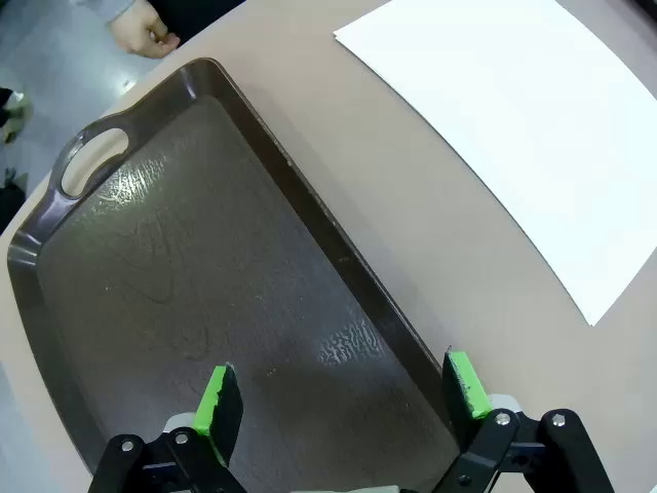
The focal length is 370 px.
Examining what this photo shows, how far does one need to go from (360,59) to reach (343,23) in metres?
0.046

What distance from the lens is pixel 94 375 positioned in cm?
26.5

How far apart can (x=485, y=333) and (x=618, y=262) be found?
12.7cm

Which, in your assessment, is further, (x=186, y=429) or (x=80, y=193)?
(x=80, y=193)

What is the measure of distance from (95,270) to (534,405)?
0.366 meters

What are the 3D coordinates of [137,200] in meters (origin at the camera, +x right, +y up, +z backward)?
(-0.166, 0.053, -0.278)

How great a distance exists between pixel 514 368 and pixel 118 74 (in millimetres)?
1989

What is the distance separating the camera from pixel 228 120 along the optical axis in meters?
0.275

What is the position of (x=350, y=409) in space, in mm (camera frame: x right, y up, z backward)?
(11, -99, -238)

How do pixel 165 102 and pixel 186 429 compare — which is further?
pixel 165 102

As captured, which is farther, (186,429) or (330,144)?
(330,144)

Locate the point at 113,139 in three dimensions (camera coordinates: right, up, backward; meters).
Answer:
(-0.204, 0.115, -0.286)

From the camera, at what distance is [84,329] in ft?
0.889

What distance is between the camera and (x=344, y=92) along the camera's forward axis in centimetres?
26.8

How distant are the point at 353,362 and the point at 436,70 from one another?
0.232 meters

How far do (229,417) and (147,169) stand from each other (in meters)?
0.244

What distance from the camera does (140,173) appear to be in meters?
0.281

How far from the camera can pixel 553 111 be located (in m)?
0.246

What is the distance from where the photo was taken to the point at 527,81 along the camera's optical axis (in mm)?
251

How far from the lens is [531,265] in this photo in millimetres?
236

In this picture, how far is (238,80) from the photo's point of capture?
0.924ft
